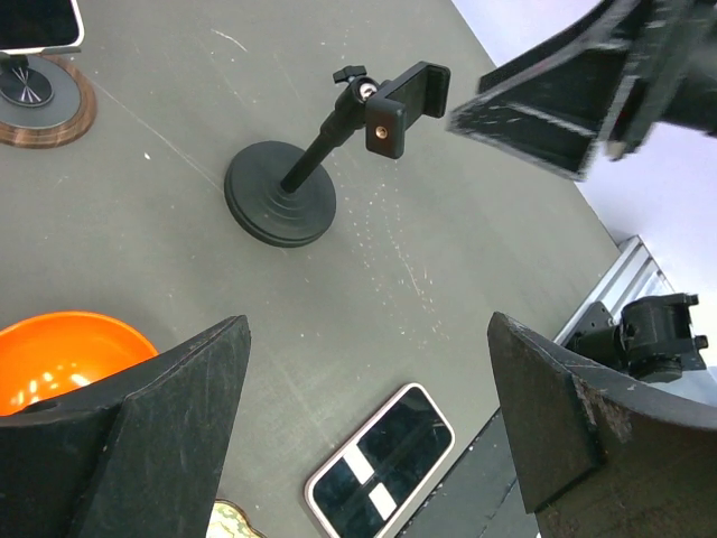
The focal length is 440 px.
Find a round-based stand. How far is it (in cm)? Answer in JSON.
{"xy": [285, 219], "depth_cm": 41.1}
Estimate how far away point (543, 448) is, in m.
0.102
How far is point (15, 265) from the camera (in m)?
0.311
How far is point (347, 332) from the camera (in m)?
0.425
